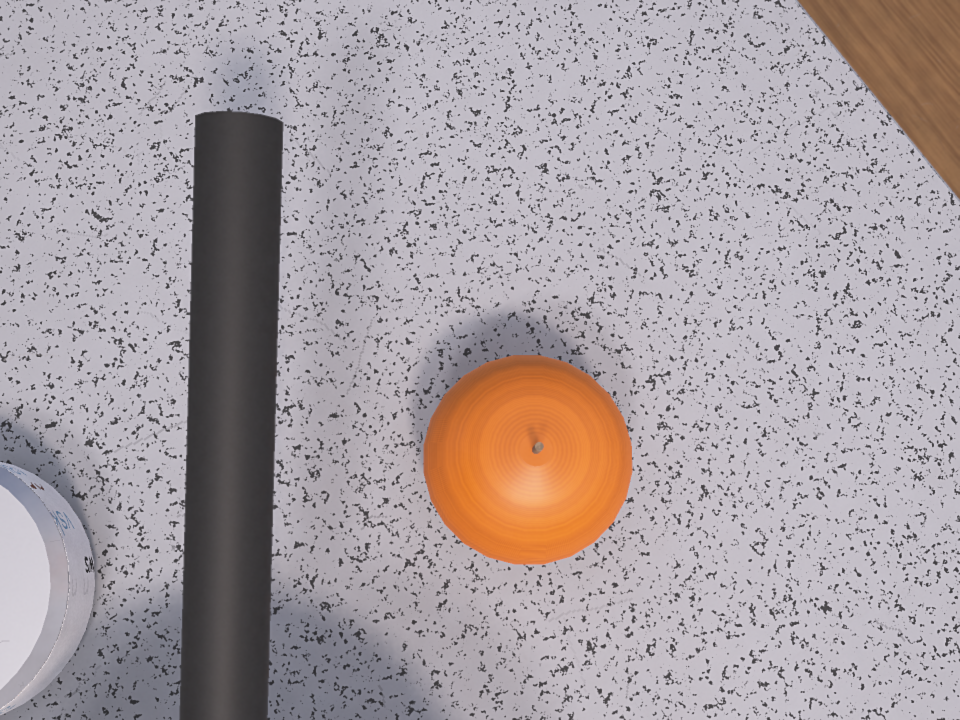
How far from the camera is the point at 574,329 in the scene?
383 millimetres

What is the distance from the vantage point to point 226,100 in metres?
0.393

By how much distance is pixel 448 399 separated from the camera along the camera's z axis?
0.333 metres

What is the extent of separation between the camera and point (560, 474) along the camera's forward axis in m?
0.314

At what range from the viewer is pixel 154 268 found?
38.1 cm

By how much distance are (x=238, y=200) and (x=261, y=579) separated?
93 mm

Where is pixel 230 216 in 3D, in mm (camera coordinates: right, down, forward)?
(-60, -35, 261)

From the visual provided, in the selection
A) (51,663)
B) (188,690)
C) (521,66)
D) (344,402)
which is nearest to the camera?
(188,690)

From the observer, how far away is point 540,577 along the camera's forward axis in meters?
0.367

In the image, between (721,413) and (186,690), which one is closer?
(186,690)

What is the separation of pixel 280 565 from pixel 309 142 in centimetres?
15.0

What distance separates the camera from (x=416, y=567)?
36.6cm

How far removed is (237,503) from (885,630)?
23.1 cm

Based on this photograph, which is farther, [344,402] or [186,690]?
[344,402]

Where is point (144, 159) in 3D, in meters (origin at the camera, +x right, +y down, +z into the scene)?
(-0.120, -0.072, 0.388)

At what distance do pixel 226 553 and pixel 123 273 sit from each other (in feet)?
0.510

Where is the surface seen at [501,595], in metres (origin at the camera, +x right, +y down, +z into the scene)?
(0.007, 0.080, 0.366)

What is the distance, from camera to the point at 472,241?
38.7cm

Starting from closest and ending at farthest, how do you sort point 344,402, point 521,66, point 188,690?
1. point 188,690
2. point 344,402
3. point 521,66

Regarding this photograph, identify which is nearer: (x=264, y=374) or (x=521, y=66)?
(x=264, y=374)

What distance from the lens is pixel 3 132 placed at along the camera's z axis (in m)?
0.387

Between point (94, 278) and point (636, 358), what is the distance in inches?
7.58

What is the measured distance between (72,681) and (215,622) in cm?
12.4
